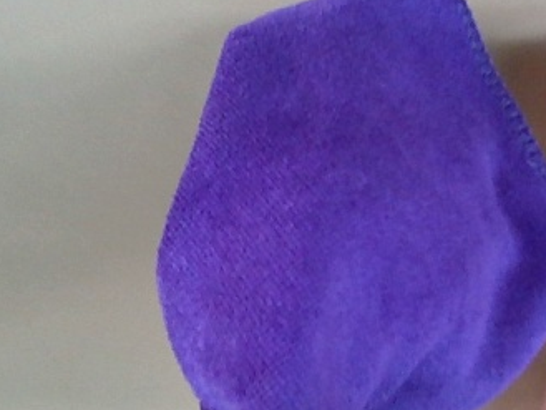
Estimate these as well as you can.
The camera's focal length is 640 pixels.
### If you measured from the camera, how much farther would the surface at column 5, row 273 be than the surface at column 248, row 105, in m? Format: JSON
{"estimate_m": 0.208}

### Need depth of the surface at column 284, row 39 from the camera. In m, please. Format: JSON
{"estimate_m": 0.162}

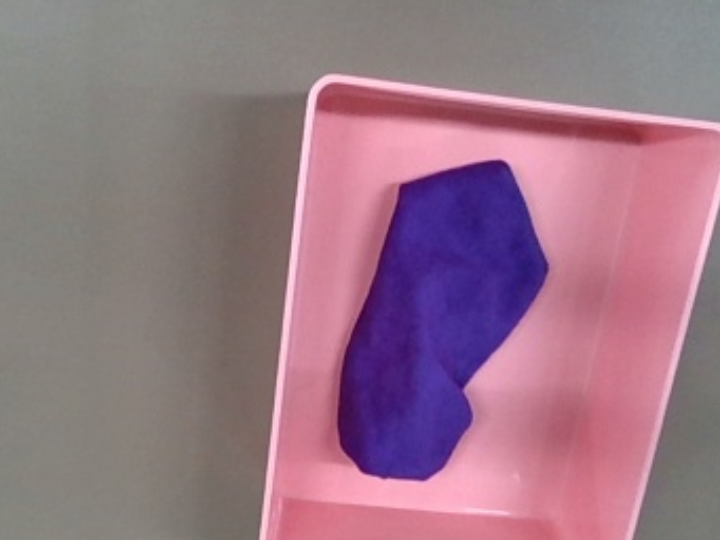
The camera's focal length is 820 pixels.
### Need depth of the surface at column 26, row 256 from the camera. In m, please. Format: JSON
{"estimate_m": 0.551}

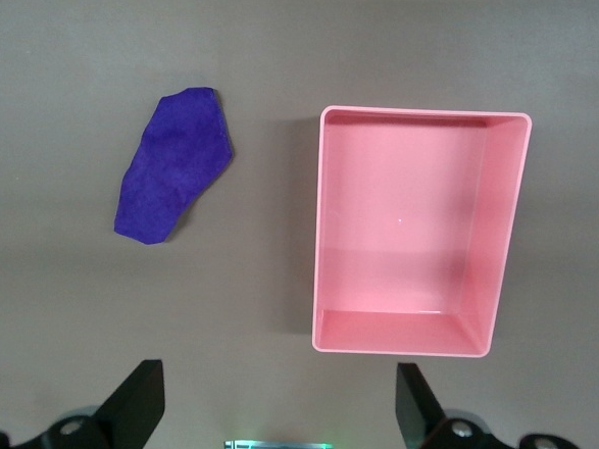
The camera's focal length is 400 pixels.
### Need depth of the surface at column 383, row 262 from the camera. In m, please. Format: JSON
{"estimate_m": 0.597}

